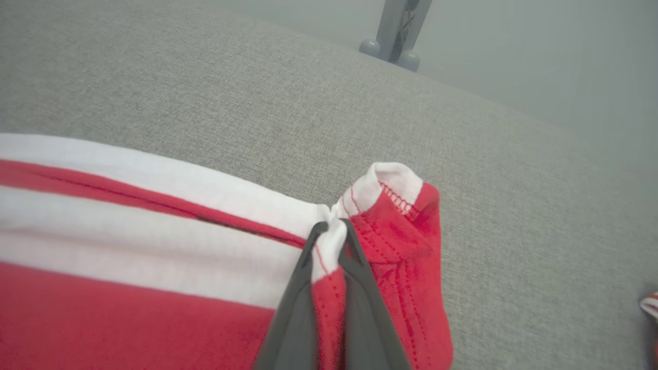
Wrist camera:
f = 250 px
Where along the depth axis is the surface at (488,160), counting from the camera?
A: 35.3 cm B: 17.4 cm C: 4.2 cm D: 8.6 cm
B

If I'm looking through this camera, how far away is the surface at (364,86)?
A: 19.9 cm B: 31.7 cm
A

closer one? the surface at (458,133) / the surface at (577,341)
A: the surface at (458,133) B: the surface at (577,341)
B

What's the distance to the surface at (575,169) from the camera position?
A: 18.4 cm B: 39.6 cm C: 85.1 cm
A

